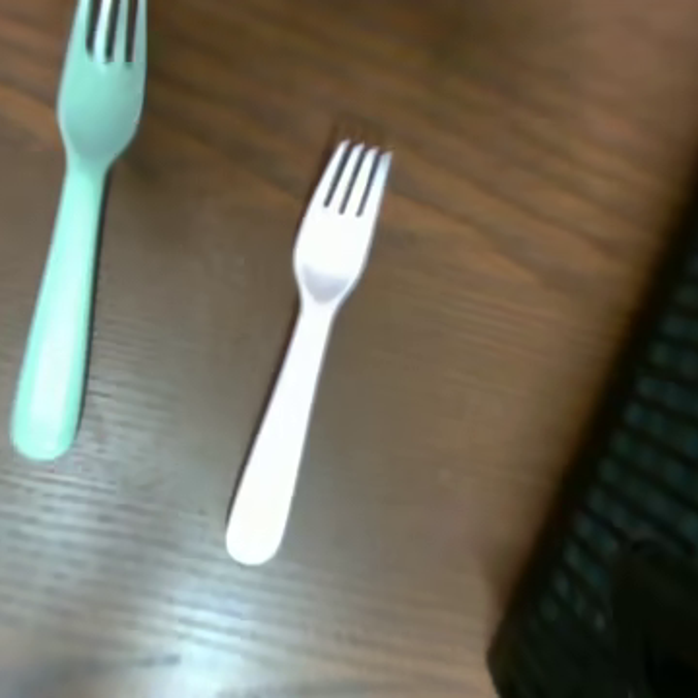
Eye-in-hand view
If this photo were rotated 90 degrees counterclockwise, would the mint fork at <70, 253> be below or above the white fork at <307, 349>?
below
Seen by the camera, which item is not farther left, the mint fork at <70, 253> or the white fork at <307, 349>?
the white fork
